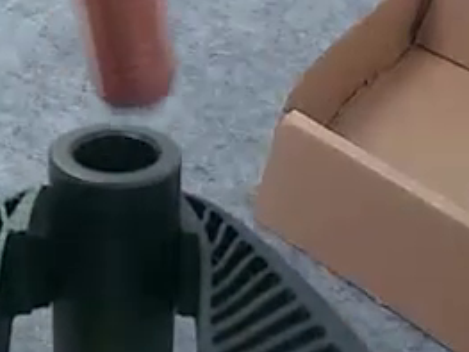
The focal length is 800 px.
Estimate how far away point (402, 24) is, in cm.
44.2
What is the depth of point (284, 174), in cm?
34.1
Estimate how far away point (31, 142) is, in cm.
38.5
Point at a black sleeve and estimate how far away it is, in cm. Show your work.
Pixel: (113, 238)
Edge pixels: (28, 256), (180, 260)
Span in pixels = √((180 - 28)² + (260 - 256)²) = 152 px
Actual span ≈ 2.3 cm
Depth = focal length · actual span / span in pixels = 800 · 2.3 / 152 = 12.1 cm
